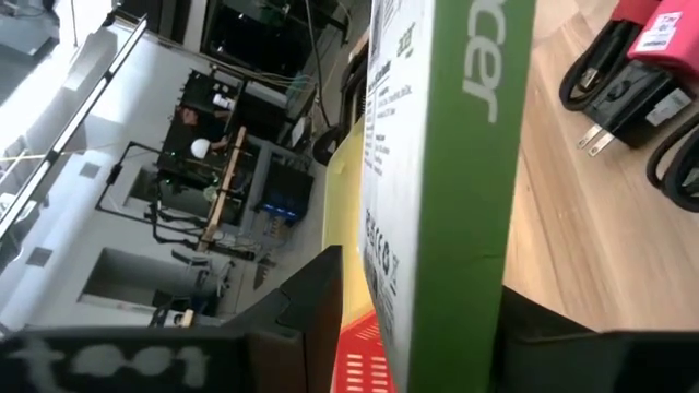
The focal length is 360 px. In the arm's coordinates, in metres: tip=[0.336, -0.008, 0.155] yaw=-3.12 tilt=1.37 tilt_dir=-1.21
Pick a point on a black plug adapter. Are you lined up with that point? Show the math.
Black plug adapter: pixel (623, 82)
Going straight down, the gripper lands at: (665, 371)
Offset right in the picture ≈ 0.078 m, ignoring height (the point only appears left of the landing spot because of the viewpoint)
Offset up in the picture ≈ 0.122 m
Picture right, in the arm's axes = (cos(yaw), sin(yaw)) = (cos(-3.12), sin(-3.12)) = (-1.000, -0.022)
Picture up, in the arm's axes = (-sin(yaw), cos(yaw)) = (0.022, -1.000)
Move = offset right * picture right + offset up * picture up = 0.078 * (-1.000, -0.022) + 0.122 * (0.022, -1.000) = (-0.075, -0.124) m
Target = tip + move = (0.336, -0.008) + (-0.075, -0.124) = (0.261, -0.132) m
Distance to move = sqrt((-0.075)^2 + (-0.124)^2) = 0.145 m
Lined up (within 0.02 m)? 0.145 >= 0.02, so no
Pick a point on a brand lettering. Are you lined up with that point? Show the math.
Brand lettering: pixel (487, 100)
Going straight down, the gripper lands at: (665, 371)
Offset right in the picture ≈ 0.060 m, ignoring height (the point only appears left of the landing spot because of the viewpoint)
Offset up in the picture ≈ -0.017 m, ignoring height (the point only appears above the landing spot because of the viewpoint)
Picture right, in the arm's axes = (cos(yaw), sin(yaw)) = (cos(-3.12), sin(-3.12)) = (-1.000, -0.022)
Picture up, in the arm's axes = (-sin(yaw), cos(yaw)) = (0.022, -1.000)
Move = offset right * picture right + offset up * picture up = 0.060 * (-1.000, -0.022) + (-0.017) * (0.022, -1.000) = (-0.060, 0.016) m
Target = tip + move = (0.336, -0.008) + (-0.060, 0.016) = (0.276, 0.008) m
Distance to move = sqrt((-0.060)^2 + 0.016^2) = 0.062 m
Lined up (within 0.02 m)? 0.062 >= 0.02, so no
